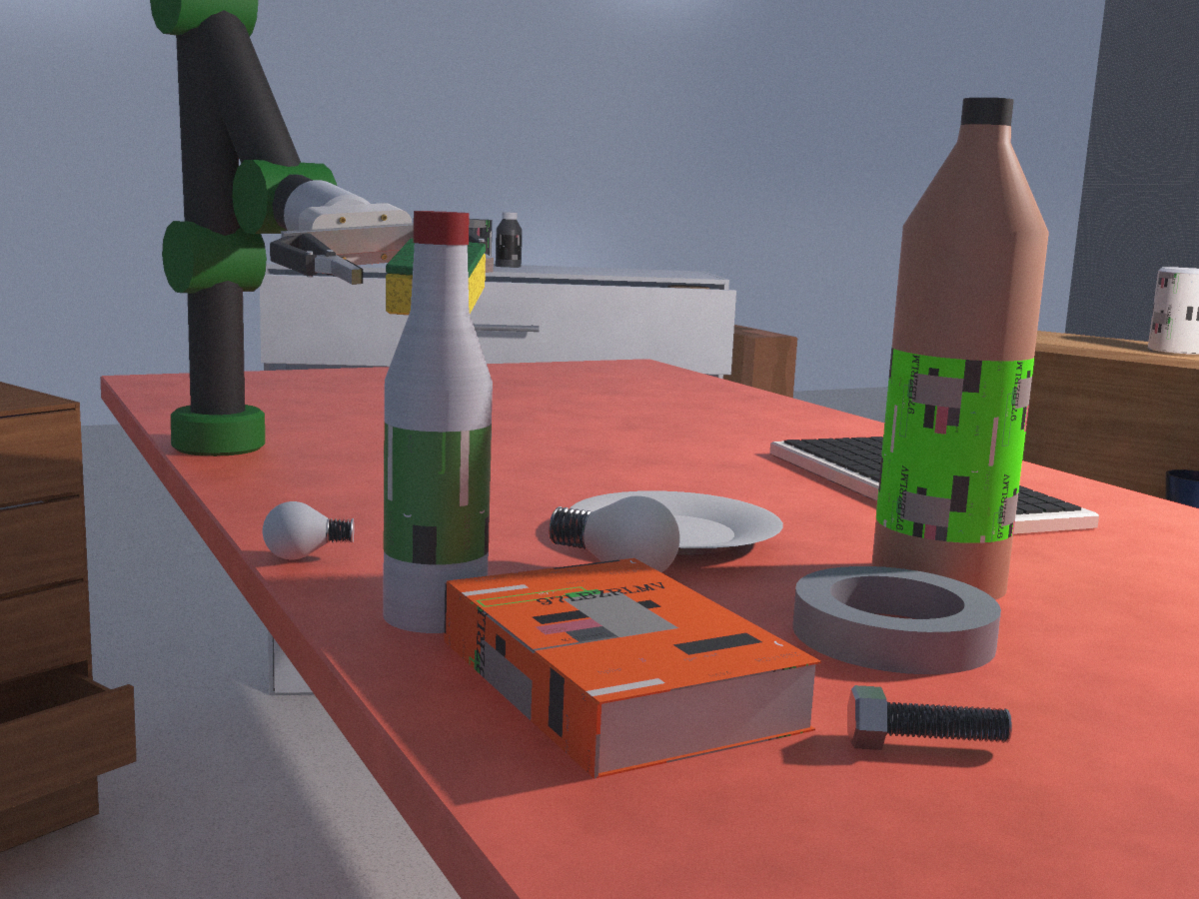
A straight line from the bottle at <962, 361> to the surface at <804, 463> would be 39.6cm long.
The bottle at <962, 361> lies at roughly 73.9cm from the camera.
In this photo, of the surface at <209, 737> and the book at <627, 663>, the one closer to the camera is the book at <627, 663>.
Seen from the camera, the surface at <911, 656> lies at a depth of 64.9cm.
Seen from the camera, the bulb at <302, 530> lies at a depth of 78.3cm.
Looking at the surface at <804, 463> and the surface at <598, 317>, what sits nearer the lens is the surface at <804, 463>.
